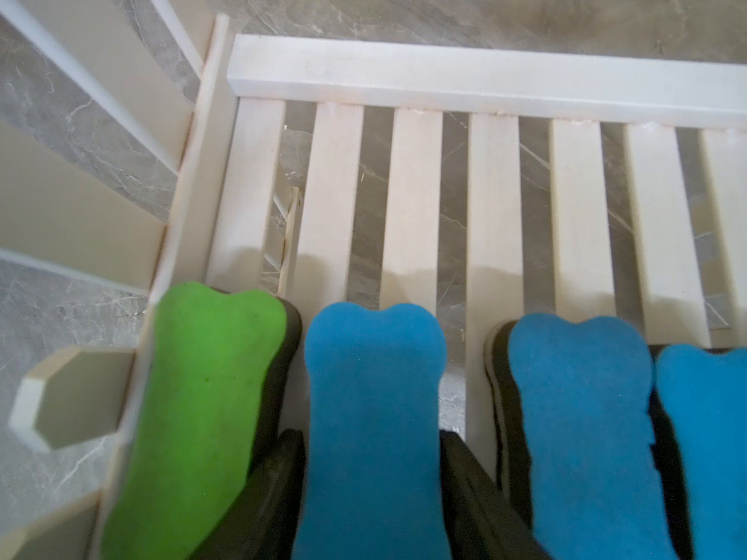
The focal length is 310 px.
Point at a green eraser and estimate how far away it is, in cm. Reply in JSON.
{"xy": [209, 387], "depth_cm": 8.6}
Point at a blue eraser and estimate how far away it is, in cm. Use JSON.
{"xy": [374, 368], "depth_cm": 9.1}
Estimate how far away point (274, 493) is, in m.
0.072
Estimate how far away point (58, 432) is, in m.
0.070
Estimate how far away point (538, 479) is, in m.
0.081
